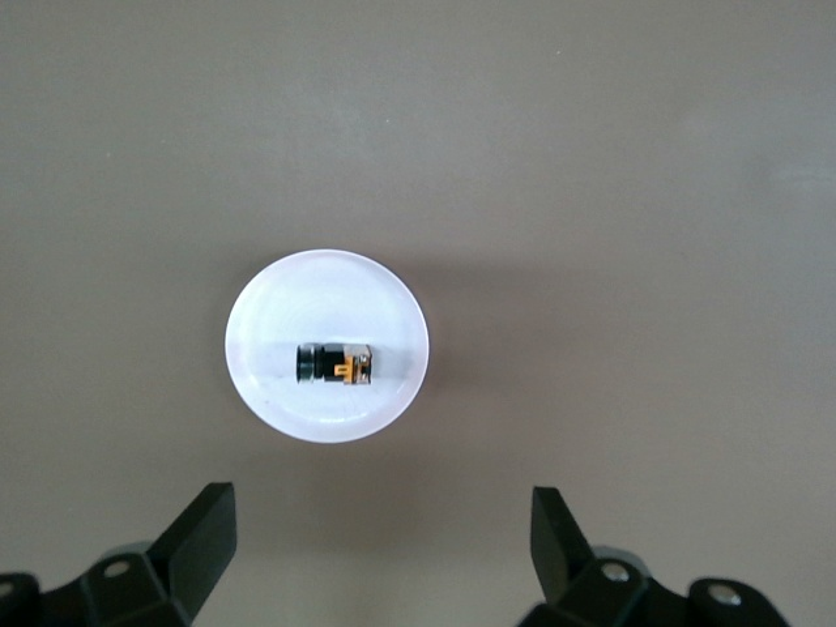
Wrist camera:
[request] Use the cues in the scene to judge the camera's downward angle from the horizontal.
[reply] around 77°
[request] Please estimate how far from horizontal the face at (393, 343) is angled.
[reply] around 3°
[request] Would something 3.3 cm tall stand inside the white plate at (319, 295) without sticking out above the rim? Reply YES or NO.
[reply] NO
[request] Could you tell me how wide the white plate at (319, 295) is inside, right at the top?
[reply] around 17.5 cm
